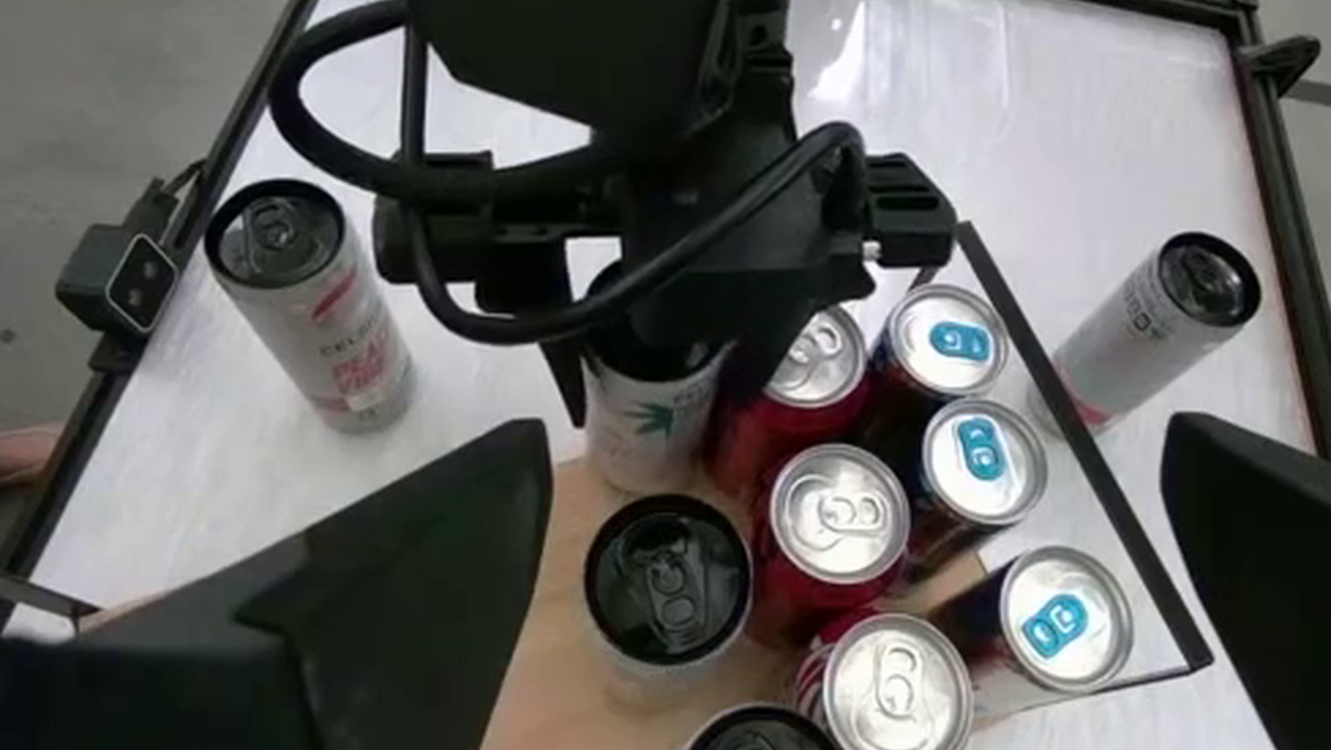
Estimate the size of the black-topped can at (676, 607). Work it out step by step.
True span ~ 5.8 cm
Endpoints: (643, 499), (697, 676)
Apparent span = sqrt((697 - 643)**2 + (676 - 499)**2) = 185 px
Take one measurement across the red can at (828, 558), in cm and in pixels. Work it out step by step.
True span ~ 6.7 cm
Endpoints: (825, 623), (834, 445)
Apparent span = sqrt((834 - 825)**2 + (623 - 445)**2) = 178 px
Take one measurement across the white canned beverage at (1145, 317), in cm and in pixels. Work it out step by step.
True span ~ 5.2 cm
Endpoints: (1121, 288), (1188, 367)
Apparent span = sqrt((1188 - 1121)**2 + (367 - 288)**2) = 104 px
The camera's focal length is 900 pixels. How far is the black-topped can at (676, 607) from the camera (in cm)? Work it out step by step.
Depth = focal length * true span / apparent span = 900 * 5.8 / 185 = 28.2 cm
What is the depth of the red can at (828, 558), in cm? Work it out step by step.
Depth = focal length * true span / apparent span = 900 * 6.7 / 178 = 33.9 cm
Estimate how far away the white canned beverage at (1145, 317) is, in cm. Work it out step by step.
Depth = focal length * true span / apparent span = 900 * 5.2 / 104 = 45.0 cm
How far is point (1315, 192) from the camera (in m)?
1.898
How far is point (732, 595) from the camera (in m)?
0.287
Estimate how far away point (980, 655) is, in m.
0.338
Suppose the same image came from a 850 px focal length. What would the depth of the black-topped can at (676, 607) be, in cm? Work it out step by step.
Depth = focal length * true span / apparent span = 850 * 5.8 / 185 = 26.6 cm
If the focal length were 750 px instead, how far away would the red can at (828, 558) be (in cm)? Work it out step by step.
Depth = focal length * true span / apparent span = 750 * 6.7 / 178 = 28.2 cm
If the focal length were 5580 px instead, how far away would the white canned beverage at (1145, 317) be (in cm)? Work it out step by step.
Depth = focal length * true span / apparent span = 5580 * 5.2 / 104 = 279.0 cm
